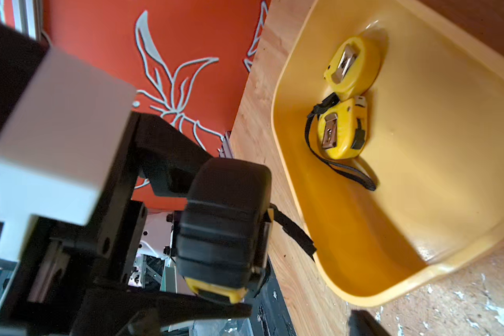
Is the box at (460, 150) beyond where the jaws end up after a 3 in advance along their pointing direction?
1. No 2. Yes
2
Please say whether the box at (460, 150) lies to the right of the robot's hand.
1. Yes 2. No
1
